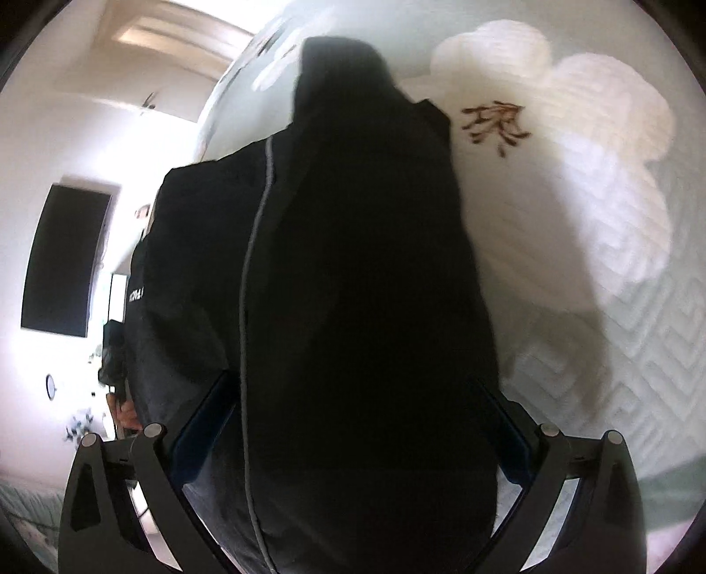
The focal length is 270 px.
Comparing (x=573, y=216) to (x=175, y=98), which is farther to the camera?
(x=175, y=98)

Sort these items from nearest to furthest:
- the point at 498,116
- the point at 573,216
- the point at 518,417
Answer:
1. the point at 518,417
2. the point at 573,216
3. the point at 498,116

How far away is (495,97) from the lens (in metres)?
0.116

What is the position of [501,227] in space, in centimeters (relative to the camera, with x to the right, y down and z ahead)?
(7.5, -3.4, 11.7)

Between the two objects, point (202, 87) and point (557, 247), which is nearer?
point (557, 247)

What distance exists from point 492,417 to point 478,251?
8.1 centimetres

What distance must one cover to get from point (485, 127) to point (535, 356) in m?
0.129

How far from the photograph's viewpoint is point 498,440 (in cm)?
7.3

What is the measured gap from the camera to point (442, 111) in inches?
5.29

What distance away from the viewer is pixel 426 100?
0.461 ft

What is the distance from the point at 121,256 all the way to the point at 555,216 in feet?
7.151

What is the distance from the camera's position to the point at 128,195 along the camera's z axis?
143.0 cm

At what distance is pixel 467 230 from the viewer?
129 millimetres

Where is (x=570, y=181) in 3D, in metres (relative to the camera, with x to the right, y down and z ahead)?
(0.108, -0.057, 0.092)

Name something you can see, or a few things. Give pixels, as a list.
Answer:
- large white flower (573,111)
- bedspread (639,353)
- dark screen (66,261)

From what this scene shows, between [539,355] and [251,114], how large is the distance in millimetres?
498

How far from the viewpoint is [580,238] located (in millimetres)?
90

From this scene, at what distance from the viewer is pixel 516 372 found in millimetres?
107
